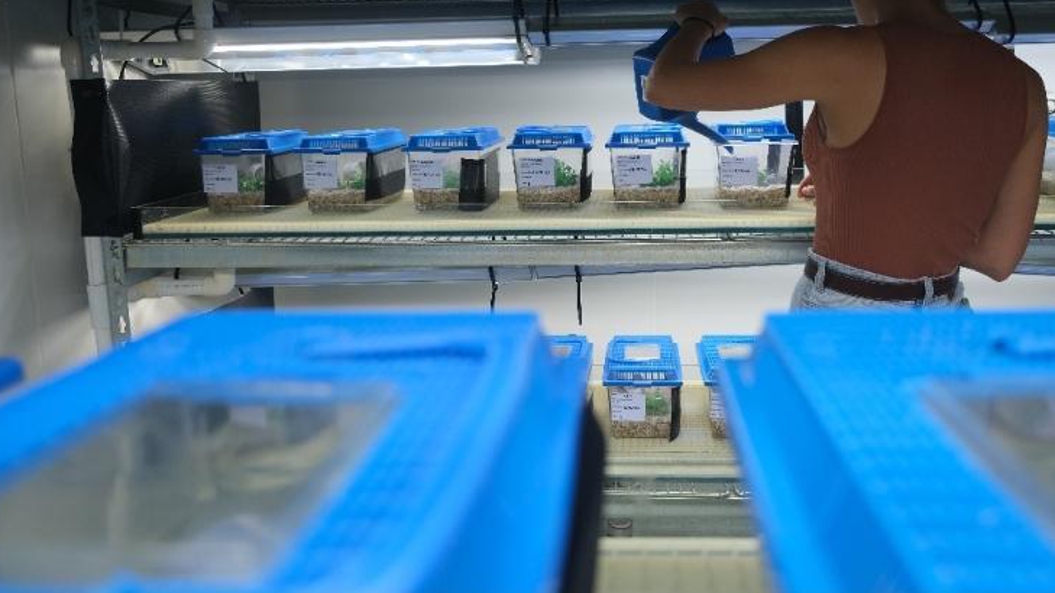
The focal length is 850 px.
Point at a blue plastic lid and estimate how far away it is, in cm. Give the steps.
Pixel: (251, 143)
Endpoints: (196, 146), (304, 136)
Size in pixels = sqrt((304 - 196)^2 + (146 - 136)^2) = 108 px
Actual size: about 23.0 cm
Distance from the camera = focal length * actual size / size in pixels = 850 * 23.0 / 108 = 181.0 cm
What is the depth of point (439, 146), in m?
1.761
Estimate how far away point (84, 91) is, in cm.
166.6
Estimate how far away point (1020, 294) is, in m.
2.477
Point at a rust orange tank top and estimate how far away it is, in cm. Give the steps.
Pixel: (922, 156)
Endpoints: (858, 266), (986, 41)
Size in pixels = sqrt((986 - 858)^2 + (266 - 41)^2) = 259 px
Actual size: about 39.5 cm
Distance from the camera = focal length * actual size / size in pixels = 850 * 39.5 / 259 = 129.6 cm
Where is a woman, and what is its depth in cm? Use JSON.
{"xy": [895, 106], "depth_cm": 126.4}
